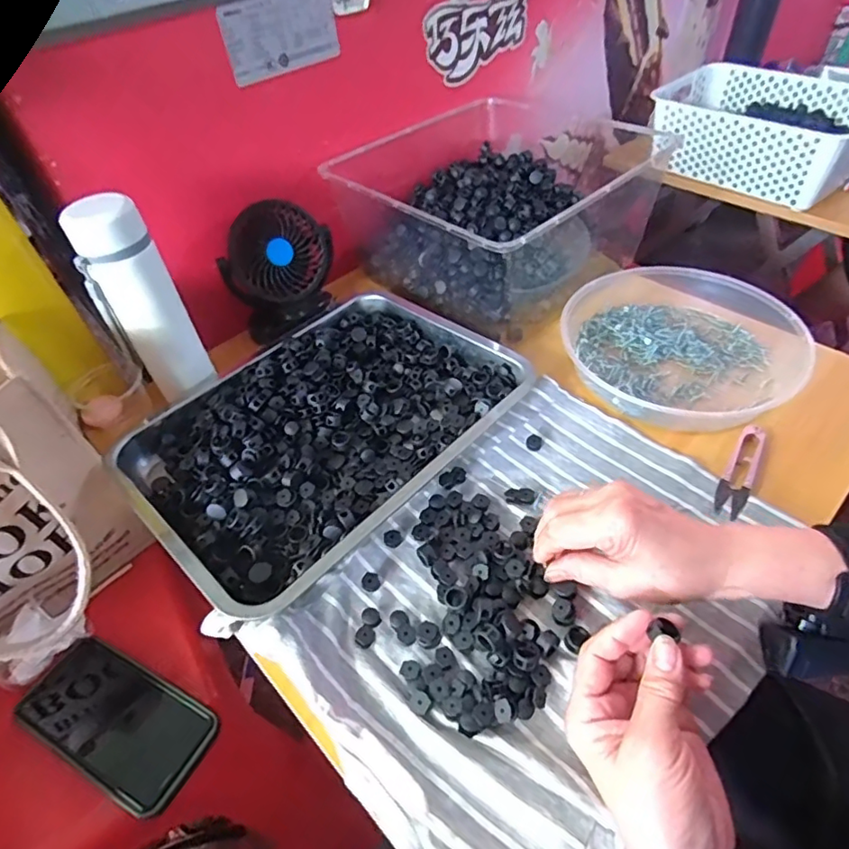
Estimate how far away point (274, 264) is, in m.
0.586
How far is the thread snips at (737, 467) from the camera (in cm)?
46.5
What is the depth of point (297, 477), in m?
0.503
